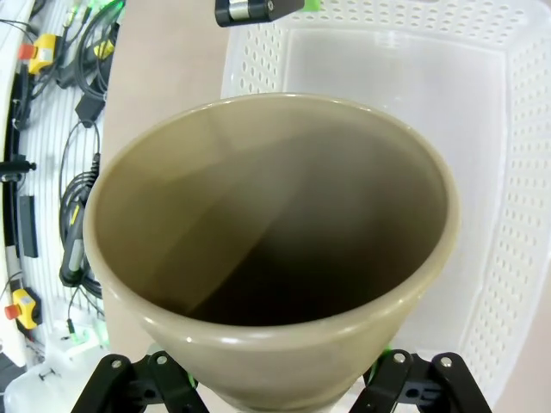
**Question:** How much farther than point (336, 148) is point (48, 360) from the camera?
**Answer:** Point (48, 360) sits 33.2 centimetres further back.

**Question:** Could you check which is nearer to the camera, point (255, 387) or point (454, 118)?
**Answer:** The nearer one is point (255, 387).

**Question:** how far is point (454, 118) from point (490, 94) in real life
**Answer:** Close to 4.1 centimetres.

